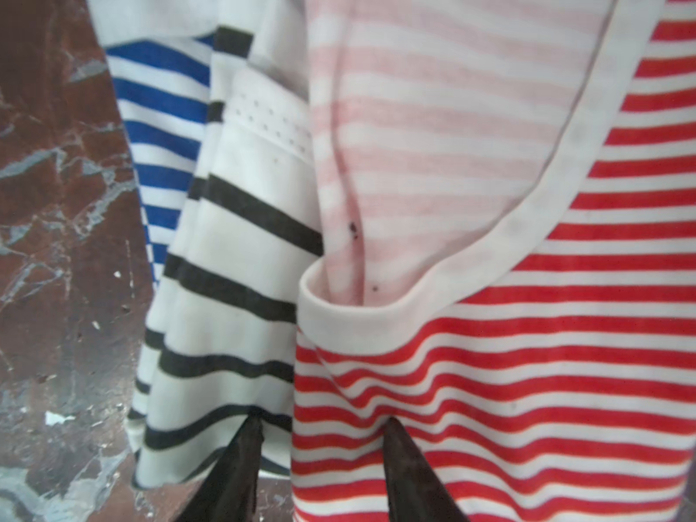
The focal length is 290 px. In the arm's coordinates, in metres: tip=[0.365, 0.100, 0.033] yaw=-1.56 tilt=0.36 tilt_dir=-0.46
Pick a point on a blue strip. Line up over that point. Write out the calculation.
Blue strip: at (150, 53)
Where the gripper would land: (320, 429)
Offset right in the picture ≈ -0.044 m
Offset up in the picture ≈ 0.099 m
Picture right, in the arm's axes = (cos(yaw), sin(yaw)) = (cos(-1.56), sin(-1.56)) = (0.011, -1.000)
Picture up, in the arm's axes = (-sin(yaw), cos(yaw)) = (1.000, 0.011)
Move = offset right · picture right + offset up · picture up = -0.044 · (0.011, -1.000) + 0.099 · (1.000, 0.011) = (0.099, 0.045) m
Target = tip + move = (0.365, 0.100) + (0.099, 0.045) = (0.464, 0.145) m
Length of the move = √(0.099² + 0.045²) = 0.109 m
Lined up before the move (within 0.02 m)? 0.109 ≥ 0.02, so no
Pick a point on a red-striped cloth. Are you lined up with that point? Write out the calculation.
Red-striped cloth: at (553, 359)
Where the gripper would land: (320, 429)
Offset right in the picture ≈ 0.071 m
Offset up in the picture ≈ 0.023 m
Picture right, in the arm's axes = (cos(yaw), sin(yaw)) = (cos(-1.56), sin(-1.56)) = (0.011, -1.000)
Picture up, in the arm's axes = (-sin(yaw), cos(yaw)) = (1.000, 0.011)
Move = offset right · picture right + offset up · picture up = 0.071 · (0.011, -1.000) + 0.023 · (1.000, 0.011) = (0.024, -0.071) m
Target = tip + move = (0.365, 0.100) + (0.024, -0.071) = (0.389, 0.029) m
Length of the move = √(0.024² + (-0.071)²) = 0.075 m
Lined up (within 0.02 m)? 0.075 ≥ 0.02, so no
